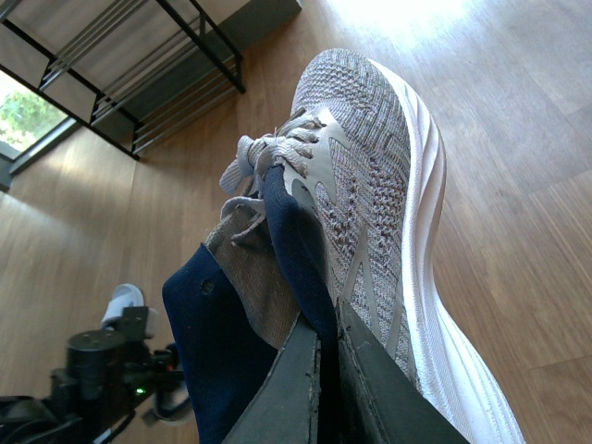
Between the spot at pixel (526, 270) and the spot at pixel (61, 425), the one lying at greater depth is the spot at pixel (526, 270).
In this image, the spot at pixel (180, 318) is behind the spot at pixel (329, 378) by roughly 5.7 centimeters.
From where the picture was taken, the spot at pixel (296, 273) is about 9.0 centimeters away.
The spot at pixel (38, 325) sits 112.0 centimeters from the camera.
The depth of the spot at pixel (501, 176) is 61.4 centimeters.
The real-world distance between the spot at pixel (501, 176) and the spot at pixel (329, 378) is approximately 64.2 centimeters.
